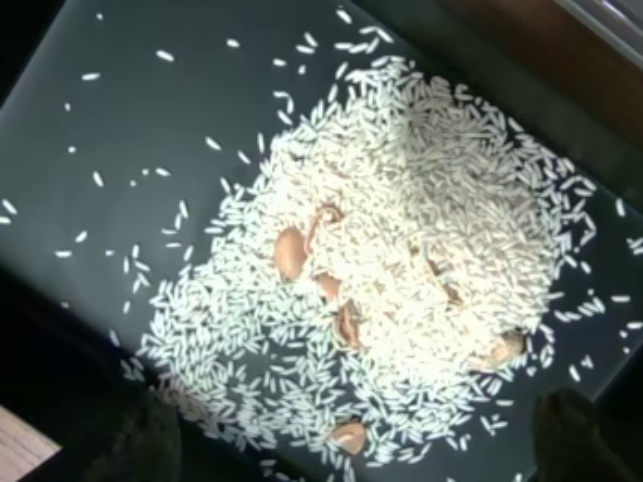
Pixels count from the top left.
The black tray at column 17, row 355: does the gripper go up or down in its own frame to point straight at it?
You'd move down.
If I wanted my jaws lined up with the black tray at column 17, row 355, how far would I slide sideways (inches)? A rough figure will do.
Around 5 in to the left.
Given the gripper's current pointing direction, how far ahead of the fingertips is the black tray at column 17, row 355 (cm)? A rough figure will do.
About 10 cm along the axis.
